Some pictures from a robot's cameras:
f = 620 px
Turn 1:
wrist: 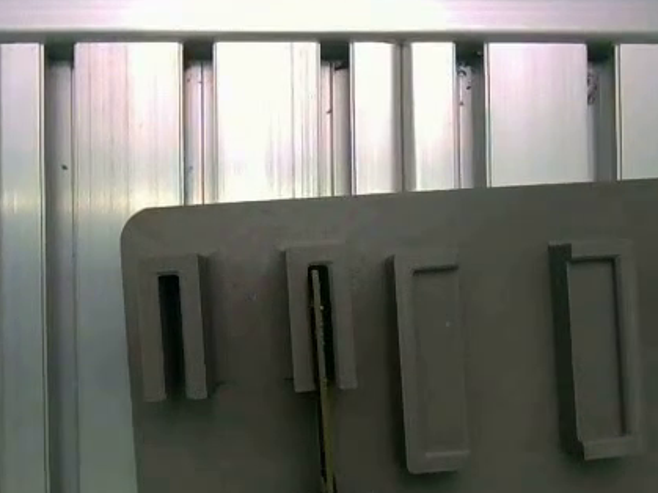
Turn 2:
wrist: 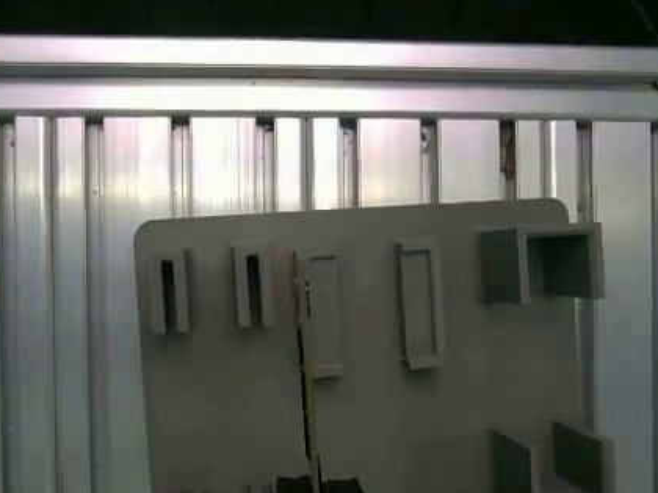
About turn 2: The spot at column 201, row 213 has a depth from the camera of 11.4 inches.
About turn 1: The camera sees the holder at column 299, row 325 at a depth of 6.2 inches.
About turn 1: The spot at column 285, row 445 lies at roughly 6.7 inches from the camera.
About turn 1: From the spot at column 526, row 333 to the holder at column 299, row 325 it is 2.6 inches.
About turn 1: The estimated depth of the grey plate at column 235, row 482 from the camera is 6.6 inches.
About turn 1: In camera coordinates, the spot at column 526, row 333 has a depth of 7.0 inches.
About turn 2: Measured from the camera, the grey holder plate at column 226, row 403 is 11.0 inches away.
